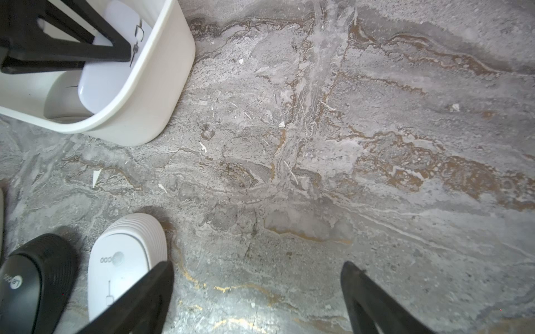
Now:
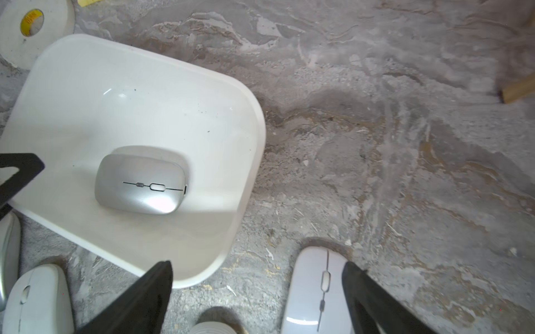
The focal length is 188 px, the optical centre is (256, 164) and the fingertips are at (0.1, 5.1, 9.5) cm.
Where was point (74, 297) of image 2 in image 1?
[9, 218]
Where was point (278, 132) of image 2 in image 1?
[216, 41]
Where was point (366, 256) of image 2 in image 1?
[301, 134]
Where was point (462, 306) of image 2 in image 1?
[407, 170]
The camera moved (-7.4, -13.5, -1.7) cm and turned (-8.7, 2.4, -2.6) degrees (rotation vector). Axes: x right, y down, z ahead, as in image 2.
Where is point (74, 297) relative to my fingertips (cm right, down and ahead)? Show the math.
Match in image 1: (9, 218)
Lens distortion: small
With the camera's turn undone = (9, 218) rotated by (8.7, -2.4, 2.6) degrees = (-8, 179)
Parallax in y = 179 - 297 = -118 px
Pixels from centre = 179 - 164 = 15 px
Depth = (focal length * move down - pixels from centre * move ahead) / parallax = (188 * (-13.5) - 15 * (-1.7)) / (-118) = (-2538 - (-25.5)) / (-118) = -2512.5 / (-118) = 21.3 cm
Right of the camera ≈ -20.7 cm
Down from the camera ≈ 14.3 cm
Offset = (right, down, depth) - fingertips = (-20.7, 14.3, 21.3) - (0.1, 5.1, 9.5) = (-20.8, 9.2, 11.8) cm
Between the fingers? no
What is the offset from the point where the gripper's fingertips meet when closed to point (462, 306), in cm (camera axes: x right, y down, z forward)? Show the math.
Match in image 1: (407, 170)
Lens distortion: small
With the camera's turn undone = (407, 170) rotated by (8.7, -2.4, 2.6) degrees = (395, 148)
Parallax in y = 148 - 306 = -158 px
Pixels from centre = 148 - 164 = -16 px
Depth = (focal length * move down - pixels from centre * move ahead) / parallax = (188 * (-13.5) - (-16) * (-1.7)) / (-158) = (-2538 - 27.2) / (-158) = -2565.2 / (-158) = 16.2 cm
Right of the camera ≈ 17.9 cm
Down from the camera ≈ 11.5 cm
Offset = (right, down, depth) - fingertips = (17.9, 11.5, 16.2) - (0.1, 5.1, 9.5) = (17.8, 6.4, 6.7) cm
Between the fingers? no
